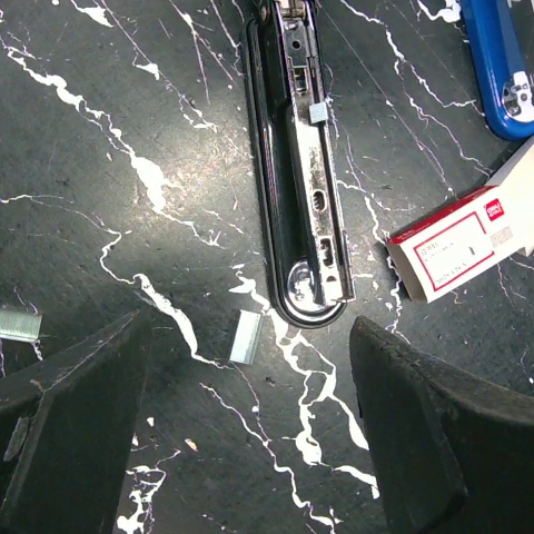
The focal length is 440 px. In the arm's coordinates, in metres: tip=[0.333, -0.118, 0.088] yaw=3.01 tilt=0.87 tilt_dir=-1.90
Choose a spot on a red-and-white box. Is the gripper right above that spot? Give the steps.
Red-and-white box: pixel (507, 216)
Going straight down, the gripper lands at: (217, 303)
Offset right in the image: about 0.156 m
Offset up in the image: about 0.047 m
Image right, in the arm's axes = (cos(yaw), sin(yaw)) = (cos(3.01), sin(3.01)) = (-0.991, 0.131)
Image up, in the arm's axes = (-sin(yaw), cos(yaw)) = (-0.131, -0.991)
Move = offset right * image right + offset up * image up = 0.156 * (-0.991, 0.131) + 0.047 * (-0.131, -0.991) = (-0.161, -0.026) m
Target = tip + move = (0.333, -0.118) + (-0.161, -0.026) = (0.172, -0.144) m
Length of the move = sqrt((-0.161)^2 + (-0.026)^2) = 0.163 m
Lined up (within 0.02 m)? 0.163 >= 0.02, so no
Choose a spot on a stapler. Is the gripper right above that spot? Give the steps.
Stapler: pixel (312, 288)
Going straight down, the gripper lands at: (217, 303)
Offset right in the image: about 0.048 m
Offset up in the image: about 0.007 m
Image right, in the arm's axes = (cos(yaw), sin(yaw)) = (cos(3.01), sin(3.01)) = (-0.991, 0.131)
Image up, in the arm's axes = (-sin(yaw), cos(yaw)) = (-0.131, -0.991)
Move = offset right * image right + offset up * image up = 0.048 * (-0.991, 0.131) + 0.007 * (-0.131, -0.991) = (-0.048, -0.001) m
Target = tip + move = (0.333, -0.118) + (-0.048, -0.001) = (0.285, -0.119) m
Length of the move = sqrt((-0.048)^2 + (-0.001)^2) = 0.048 m
Lined up (within 0.02 m)? 0.048 >= 0.02, so no
